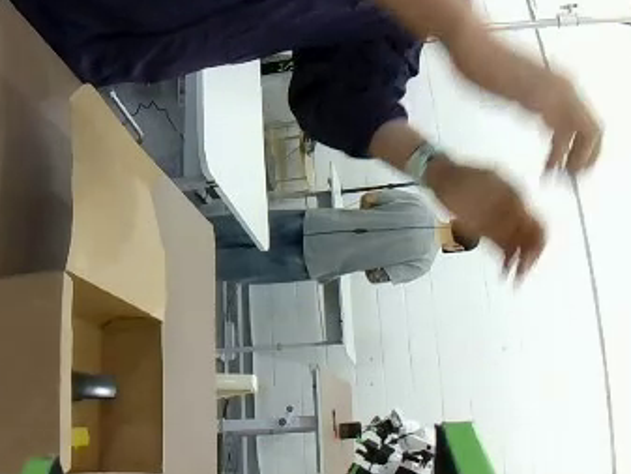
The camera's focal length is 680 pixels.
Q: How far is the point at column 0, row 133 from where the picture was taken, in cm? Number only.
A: 62.1
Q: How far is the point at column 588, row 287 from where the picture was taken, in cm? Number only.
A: 408.6
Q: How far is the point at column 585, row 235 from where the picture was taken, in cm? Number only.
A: 418.1
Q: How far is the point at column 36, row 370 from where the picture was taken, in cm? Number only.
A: 54.3
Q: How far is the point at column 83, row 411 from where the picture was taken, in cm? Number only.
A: 73.6
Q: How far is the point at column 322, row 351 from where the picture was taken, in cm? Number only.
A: 403.1
